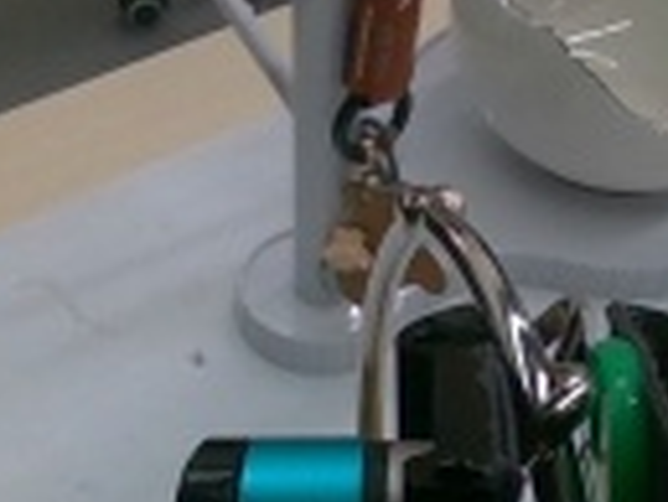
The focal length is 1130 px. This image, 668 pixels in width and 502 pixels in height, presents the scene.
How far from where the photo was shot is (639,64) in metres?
0.462

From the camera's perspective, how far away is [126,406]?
1.208 feet

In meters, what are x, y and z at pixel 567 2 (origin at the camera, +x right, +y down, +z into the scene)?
(0.094, -0.099, 0.452)

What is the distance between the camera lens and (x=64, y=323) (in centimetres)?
39.2

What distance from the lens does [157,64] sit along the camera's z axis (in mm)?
528

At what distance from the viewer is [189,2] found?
5.392 ft

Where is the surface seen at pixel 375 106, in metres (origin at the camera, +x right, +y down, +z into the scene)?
(0.012, -0.040, 0.318)

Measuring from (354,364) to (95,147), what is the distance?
6.55 inches

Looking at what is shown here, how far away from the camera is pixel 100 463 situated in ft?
1.159

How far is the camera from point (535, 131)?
396 mm

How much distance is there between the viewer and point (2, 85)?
1513 mm

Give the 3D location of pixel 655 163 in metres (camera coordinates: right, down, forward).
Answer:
(0.112, -0.030, 0.386)

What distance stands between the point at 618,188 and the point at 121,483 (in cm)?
20.2

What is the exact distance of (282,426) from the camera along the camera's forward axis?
364 millimetres
